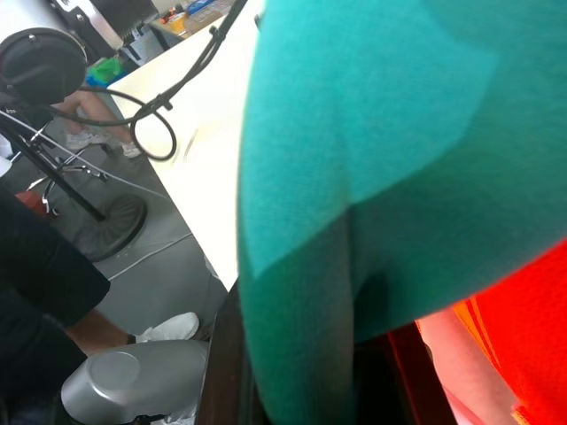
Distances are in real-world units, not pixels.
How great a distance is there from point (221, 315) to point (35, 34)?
26.9 cm

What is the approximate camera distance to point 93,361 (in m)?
0.373

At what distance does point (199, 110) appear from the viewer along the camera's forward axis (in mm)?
456

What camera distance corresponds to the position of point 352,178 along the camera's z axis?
55 millimetres

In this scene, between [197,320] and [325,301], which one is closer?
[325,301]

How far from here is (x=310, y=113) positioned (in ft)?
0.176

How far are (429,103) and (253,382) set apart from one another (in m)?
0.054

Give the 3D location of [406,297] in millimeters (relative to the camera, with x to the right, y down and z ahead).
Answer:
(23, 15, 61)

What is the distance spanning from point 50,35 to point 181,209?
176mm

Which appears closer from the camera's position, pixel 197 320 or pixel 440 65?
pixel 440 65

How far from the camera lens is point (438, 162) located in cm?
5.5

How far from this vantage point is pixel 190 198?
360mm

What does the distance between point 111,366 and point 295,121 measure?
408 millimetres

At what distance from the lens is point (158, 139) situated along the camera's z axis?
450mm

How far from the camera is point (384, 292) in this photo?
2.41 inches

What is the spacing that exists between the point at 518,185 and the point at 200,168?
0.353m

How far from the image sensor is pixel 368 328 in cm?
6.4

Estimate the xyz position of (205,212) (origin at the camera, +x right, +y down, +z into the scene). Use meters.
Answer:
(-0.070, 0.000, 0.338)

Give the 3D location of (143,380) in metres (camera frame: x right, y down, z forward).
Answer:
(-0.144, 0.179, 0.368)

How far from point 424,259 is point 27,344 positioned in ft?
2.074

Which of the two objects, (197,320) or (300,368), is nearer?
(300,368)
